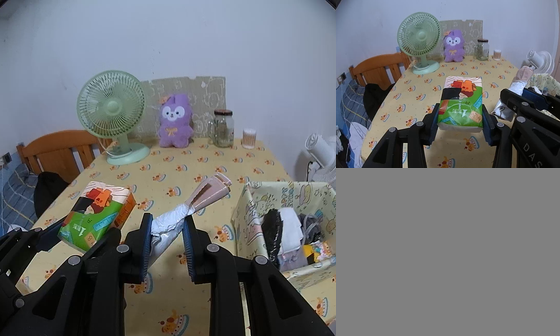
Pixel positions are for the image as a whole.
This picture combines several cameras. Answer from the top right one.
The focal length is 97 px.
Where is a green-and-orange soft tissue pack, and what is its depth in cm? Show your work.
Location: (463, 102)
Edges: (439, 102), (481, 105)
Apparent span = sqrt((481 - 439)^2 + (105 - 102)^2) = 42 px
Actual span: about 4.9 cm
Distance = focal length * actual span / apparent span = 97 * 4.9 / 42 = 11.3 cm
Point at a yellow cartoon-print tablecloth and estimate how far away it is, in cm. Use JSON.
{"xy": [414, 96], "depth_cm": 34.4}
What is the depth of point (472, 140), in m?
0.20
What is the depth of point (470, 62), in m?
0.61
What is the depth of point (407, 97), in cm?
34.3
